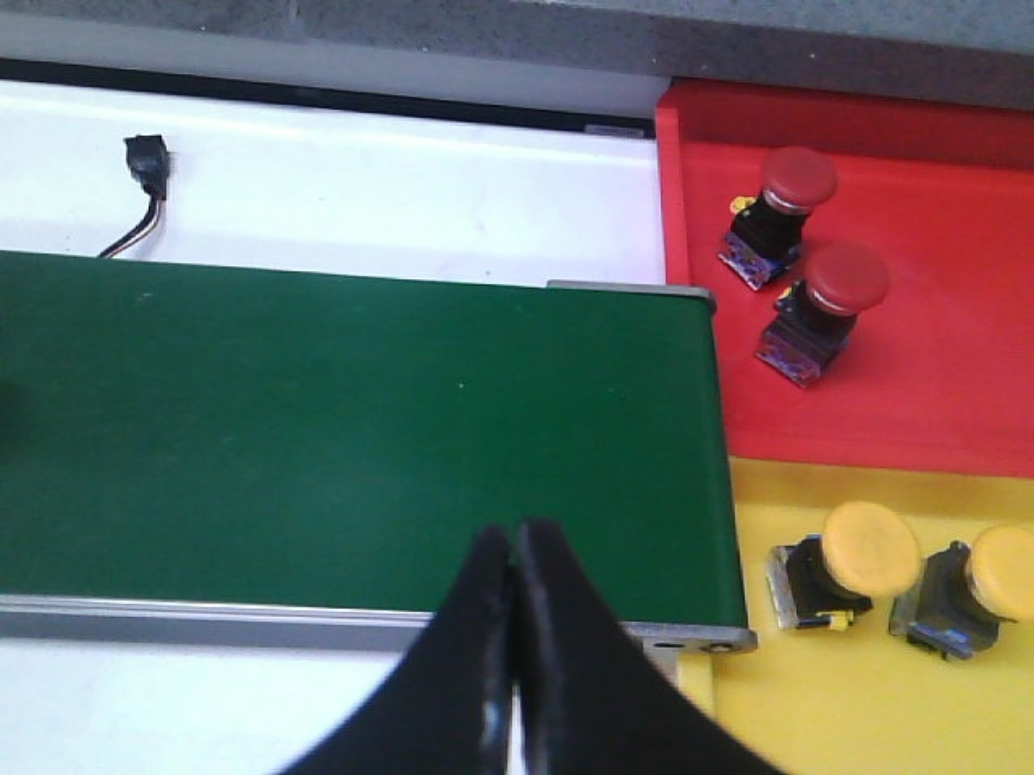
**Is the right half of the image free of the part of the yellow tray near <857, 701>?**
no

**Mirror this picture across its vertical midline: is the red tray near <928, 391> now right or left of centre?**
left

